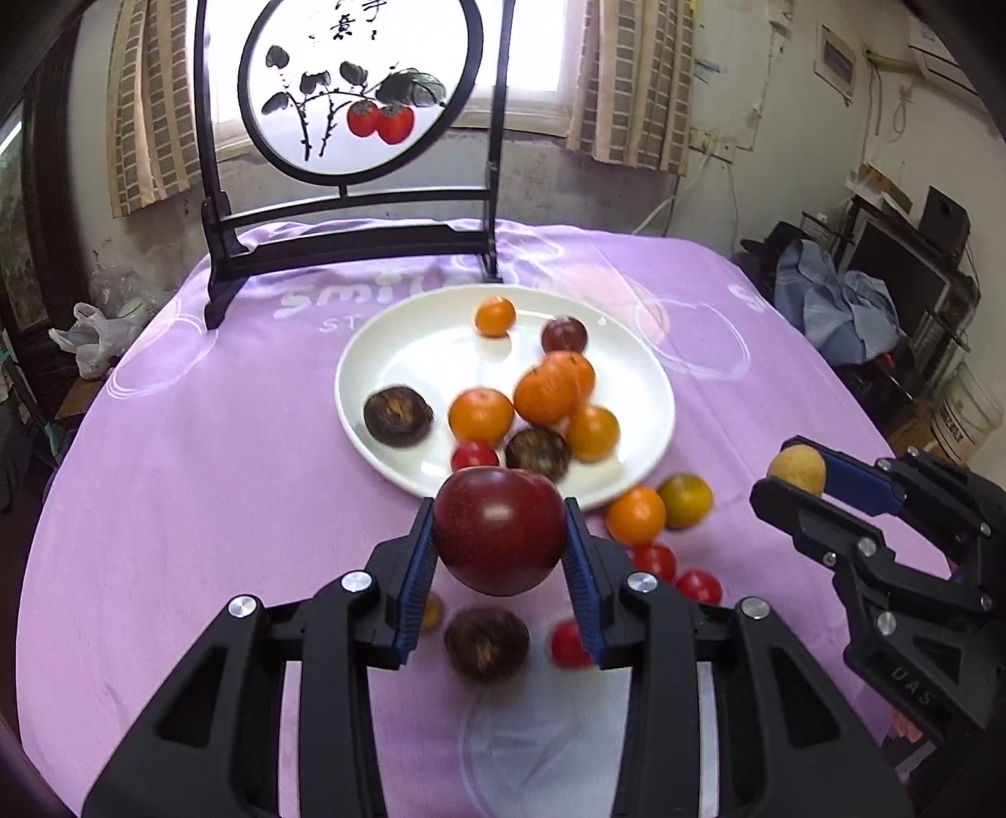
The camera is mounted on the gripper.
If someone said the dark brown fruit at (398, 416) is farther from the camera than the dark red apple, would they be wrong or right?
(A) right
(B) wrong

A

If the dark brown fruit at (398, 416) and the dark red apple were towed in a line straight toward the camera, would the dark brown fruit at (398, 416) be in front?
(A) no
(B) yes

A

